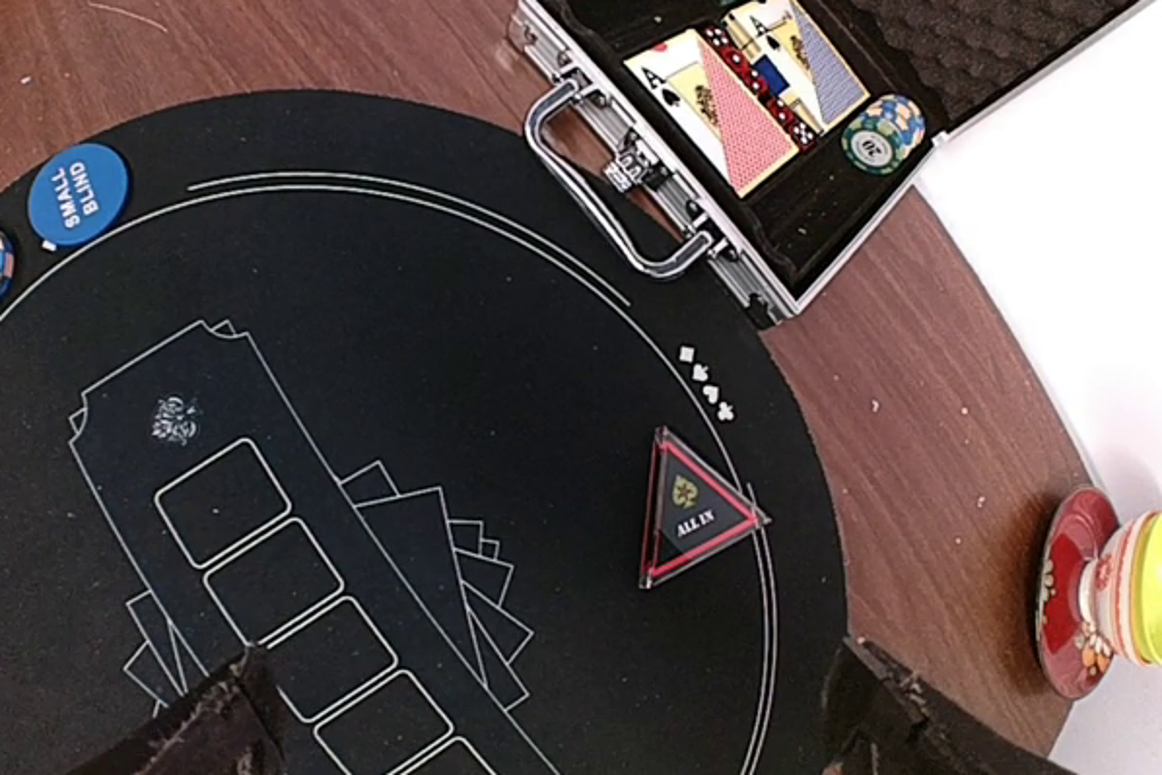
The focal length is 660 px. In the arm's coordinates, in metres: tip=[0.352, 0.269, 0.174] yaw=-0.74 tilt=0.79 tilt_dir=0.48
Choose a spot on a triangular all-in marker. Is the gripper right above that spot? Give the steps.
Triangular all-in marker: pixel (698, 513)
Where the gripper would land: (427, 611)
Gap right in the picture: about 0.116 m
Gap up in the picture: about 0.037 m
Picture right, in the arm's axes = (cos(yaw), sin(yaw)) = (cos(-0.74), sin(-0.74)) = (0.738, -0.674)
Picture up, in the arm's axes = (-sin(yaw), cos(yaw)) = (0.674, 0.738)
Move = gap right * picture right + gap up * picture up = 0.116 * (0.738, -0.674) + 0.037 * (0.674, 0.738) = (0.111, -0.051) m
Target = tip + move = (0.352, 0.269) + (0.111, -0.051) = (0.463, 0.218) m
Distance to move = sqrt(0.111^2 + (-0.051)^2) = 0.122 m
Lined up (within 0.02 m)? 0.122 >= 0.02, so no
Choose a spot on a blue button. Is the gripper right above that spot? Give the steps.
Blue button: pixel (80, 191)
Where the gripper would land: (427, 611)
Gap right in the picture: about -0.161 m
Gap up in the picture: about 0.159 m
Picture right, in the arm's axes = (cos(yaw), sin(yaw)) = (cos(-0.74), sin(-0.74)) = (0.738, -0.674)
Picture up, in the arm's axes = (-sin(yaw), cos(yaw)) = (0.674, 0.738)
Move = gap right * picture right + gap up * picture up = -0.161 * (0.738, -0.674) + 0.159 * (0.674, 0.738) = (-0.012, 0.226) m
Target = tip + move = (0.352, 0.269) + (-0.012, 0.226) = (0.340, 0.495) m
Distance to move = sqrt((-0.012)^2 + 0.226^2) = 0.226 m
Lined up (within 0.02 m)? 0.226 >= 0.02, so no
